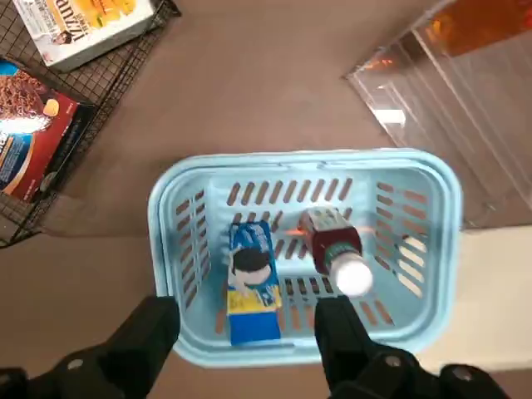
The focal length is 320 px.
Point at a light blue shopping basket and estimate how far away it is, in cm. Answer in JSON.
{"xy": [197, 325], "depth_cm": 38.2}
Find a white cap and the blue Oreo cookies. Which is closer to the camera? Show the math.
White cap: at (350, 274), depth ≈ 31.7 cm
Blue Oreo cookies: at (252, 269), depth ≈ 39.6 cm
Depths: 31.7 < 39.6
Closer: white cap
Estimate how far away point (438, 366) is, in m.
0.57
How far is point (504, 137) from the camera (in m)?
0.50
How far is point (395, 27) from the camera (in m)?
0.46
